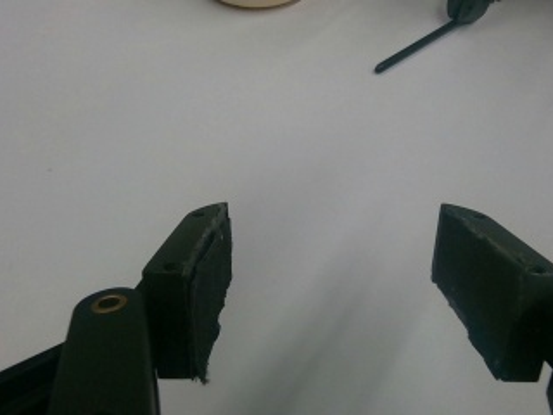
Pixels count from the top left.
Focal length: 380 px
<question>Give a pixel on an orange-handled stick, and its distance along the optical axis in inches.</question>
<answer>not visible</answer>
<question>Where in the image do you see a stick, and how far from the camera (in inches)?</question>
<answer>column 413, row 47, 10 inches</answer>
